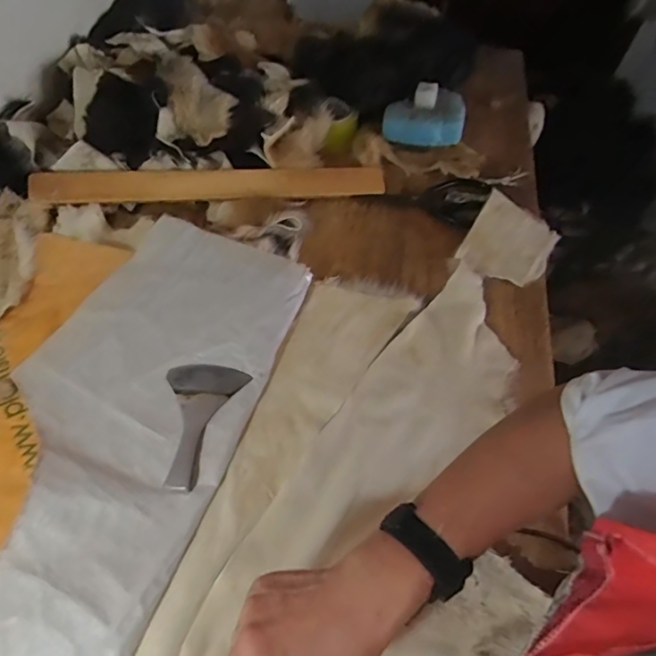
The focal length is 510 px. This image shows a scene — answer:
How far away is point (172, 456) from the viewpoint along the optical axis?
497 mm

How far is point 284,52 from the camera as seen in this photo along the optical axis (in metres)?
0.937

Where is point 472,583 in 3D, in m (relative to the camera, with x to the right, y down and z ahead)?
(0.127, 0.224, 0.444)

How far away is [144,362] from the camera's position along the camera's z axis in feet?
1.820

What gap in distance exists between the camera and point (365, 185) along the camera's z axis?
0.761 metres

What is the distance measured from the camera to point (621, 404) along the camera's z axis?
1.134 feet

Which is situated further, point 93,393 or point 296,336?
point 296,336

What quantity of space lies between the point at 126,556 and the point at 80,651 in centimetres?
7.2

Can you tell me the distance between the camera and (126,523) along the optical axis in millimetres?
456

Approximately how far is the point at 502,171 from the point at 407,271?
1.029ft

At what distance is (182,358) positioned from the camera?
1.826 feet

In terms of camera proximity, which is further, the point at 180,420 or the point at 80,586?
the point at 180,420

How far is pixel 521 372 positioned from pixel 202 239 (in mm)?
424

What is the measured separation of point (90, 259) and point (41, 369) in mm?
164

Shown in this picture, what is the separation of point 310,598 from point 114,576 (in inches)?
7.73

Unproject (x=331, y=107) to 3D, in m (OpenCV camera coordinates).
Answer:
(0.005, -0.347, 0.798)

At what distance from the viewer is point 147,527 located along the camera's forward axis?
0.456 m

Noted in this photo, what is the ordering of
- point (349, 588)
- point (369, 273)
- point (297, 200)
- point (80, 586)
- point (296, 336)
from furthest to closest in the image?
1. point (297, 200)
2. point (369, 273)
3. point (296, 336)
4. point (80, 586)
5. point (349, 588)

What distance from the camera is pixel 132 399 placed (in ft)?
1.736

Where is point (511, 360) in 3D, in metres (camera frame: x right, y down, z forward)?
(0.215, 0.038, 0.593)

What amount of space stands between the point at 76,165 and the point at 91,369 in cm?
32.1

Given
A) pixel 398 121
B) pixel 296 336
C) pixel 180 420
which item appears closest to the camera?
pixel 180 420

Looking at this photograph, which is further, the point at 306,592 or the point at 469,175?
the point at 469,175
